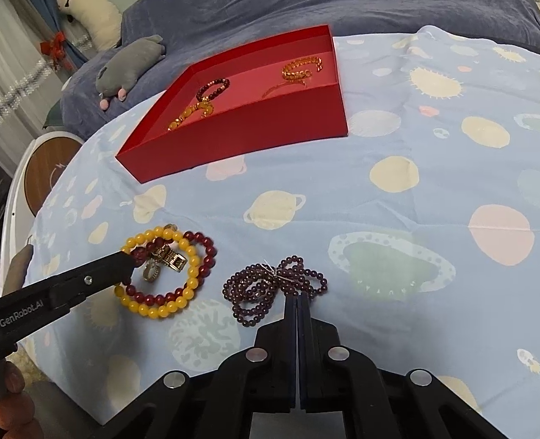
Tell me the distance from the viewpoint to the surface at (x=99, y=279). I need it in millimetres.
129 millimeters
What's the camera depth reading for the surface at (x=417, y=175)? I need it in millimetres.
158 millimeters
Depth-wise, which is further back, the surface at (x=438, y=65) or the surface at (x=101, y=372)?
The surface at (x=438, y=65)
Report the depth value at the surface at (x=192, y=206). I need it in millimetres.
223 millimeters
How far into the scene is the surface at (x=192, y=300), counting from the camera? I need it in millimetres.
166 millimeters
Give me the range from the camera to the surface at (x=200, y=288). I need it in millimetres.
169 millimeters
